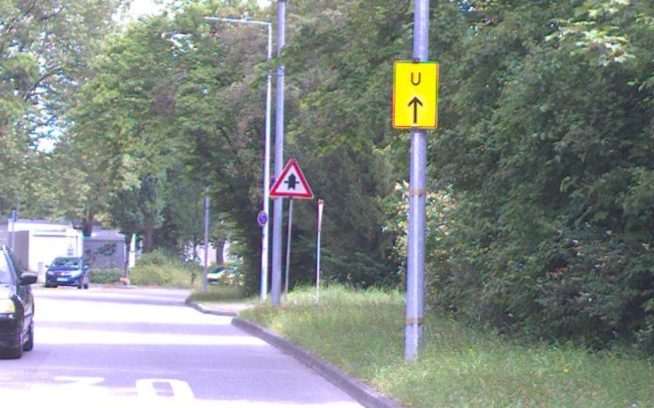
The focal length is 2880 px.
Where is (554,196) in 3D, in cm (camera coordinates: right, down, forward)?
(219, -8, 2779)

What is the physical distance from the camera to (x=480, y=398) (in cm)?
2152

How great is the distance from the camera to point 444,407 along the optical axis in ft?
72.3

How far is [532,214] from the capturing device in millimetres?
27590

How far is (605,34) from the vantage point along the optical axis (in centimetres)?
2521

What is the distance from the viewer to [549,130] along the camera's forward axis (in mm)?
26976

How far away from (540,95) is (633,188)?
1.21 meters

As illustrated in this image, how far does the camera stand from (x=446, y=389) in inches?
920

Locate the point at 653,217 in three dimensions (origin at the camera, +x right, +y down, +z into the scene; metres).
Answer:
(3.01, 0.13, 26.52)

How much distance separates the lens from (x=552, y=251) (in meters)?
28.1

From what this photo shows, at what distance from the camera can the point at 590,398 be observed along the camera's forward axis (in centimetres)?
2048

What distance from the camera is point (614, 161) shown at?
89.7ft

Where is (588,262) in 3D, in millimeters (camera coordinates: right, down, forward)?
(2479, 542, 27205)
